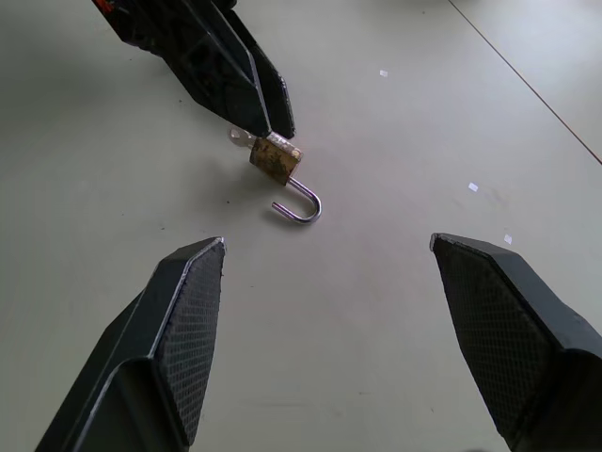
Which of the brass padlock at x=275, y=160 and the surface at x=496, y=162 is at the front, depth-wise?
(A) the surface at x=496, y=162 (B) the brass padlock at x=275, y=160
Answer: (B)
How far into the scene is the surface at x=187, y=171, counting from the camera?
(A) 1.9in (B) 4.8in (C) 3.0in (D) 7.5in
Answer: (D)
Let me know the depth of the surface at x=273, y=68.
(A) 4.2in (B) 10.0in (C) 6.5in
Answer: (C)
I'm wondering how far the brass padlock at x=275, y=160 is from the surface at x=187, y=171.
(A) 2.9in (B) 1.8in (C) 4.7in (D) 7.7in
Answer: (B)
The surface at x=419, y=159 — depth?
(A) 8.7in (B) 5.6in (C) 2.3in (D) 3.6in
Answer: (A)
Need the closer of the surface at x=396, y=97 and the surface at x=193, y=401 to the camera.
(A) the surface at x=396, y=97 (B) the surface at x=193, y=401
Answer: (B)
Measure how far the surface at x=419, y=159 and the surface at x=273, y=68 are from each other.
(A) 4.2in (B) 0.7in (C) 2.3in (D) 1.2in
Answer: (A)
